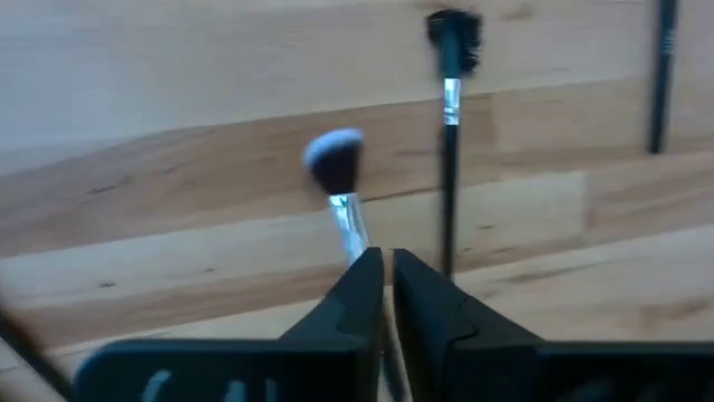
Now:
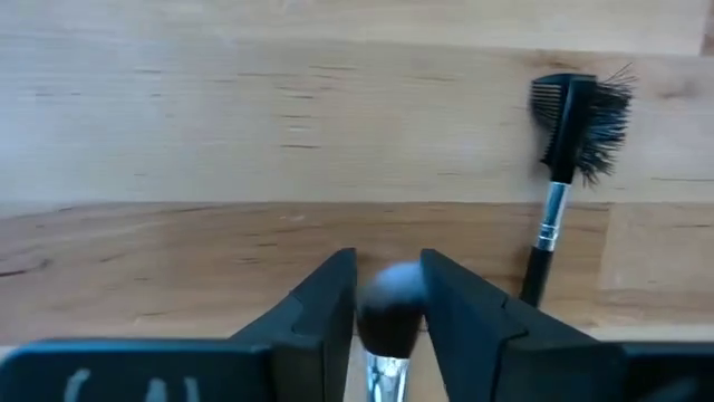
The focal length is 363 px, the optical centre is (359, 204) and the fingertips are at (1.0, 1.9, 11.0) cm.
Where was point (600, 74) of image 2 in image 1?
[463, 6]
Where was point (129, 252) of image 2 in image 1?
[182, 164]
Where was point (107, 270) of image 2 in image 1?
[168, 179]
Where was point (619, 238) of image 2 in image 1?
[501, 116]
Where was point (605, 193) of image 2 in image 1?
[484, 86]
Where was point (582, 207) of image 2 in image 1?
[472, 97]
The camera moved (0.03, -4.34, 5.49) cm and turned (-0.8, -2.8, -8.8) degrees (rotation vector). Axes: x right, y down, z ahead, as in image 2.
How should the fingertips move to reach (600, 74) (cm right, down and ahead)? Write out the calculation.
In image 1: (463, 6)
Lens distortion: small
Without the rotation = (463, 6) rotated by (0.8, 2.8, 8.8) degrees = (514, 16)
Shift in x = 514 - 600 = -86 px
Pixels from centre = 514 - 359 = 155 px
Depth = (focal length * move right - pixels from centre * move ahead) / shift = (363 * 0.03 - 155 * 5.49) / (-86) = (10.89 - 850.95) / (-86) = -840.06 / (-86) = 9.8 cm
Right of the camera: about 6.6 cm
Down from the camera: about -3.6 cm
From the fingertips = (right, down, depth) - fingertips = (6.6, -3.6, 9.8) - (1.0, 1.9, 11.0) = (5.6, -5.5, -1.2) cm
Between the fingers? no
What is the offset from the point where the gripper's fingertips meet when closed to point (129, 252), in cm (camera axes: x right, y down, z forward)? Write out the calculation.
In image 1: (182, 164)
Lens distortion: small
Without the rotation = (182, 164) rotated by (0.8, 2.8, 8.8) degrees = (211, 135)
Shift in y = 135 - 252 = -117 px
Pixels from centre = 135 - 204 = -69 px
Depth = (focal length * move down - pixels from centre * move ahead) / shift = (363 * (-4.34) - (-69) * 5.49) / (-117) = (-1575.42 - (-378.81)) / (-117) = -1196.61 / (-117) = 10.2 cm
Right of the camera = (x - centre x) * depth / focal length = (129 - 359) * 10.2 / 363 = -6.5 cm
Down from the camera = (y - centre y) * depth / focal length = (252 - 204) * 10.2 / 363 = 1.3 cm
From the fingertips = (right, down, depth) - fingertips = (-6.5, 1.3, 10.2) - (1.0, 1.9, 11.0) = (-7.5, -0.6, -0.8) cm
Between the fingers? no
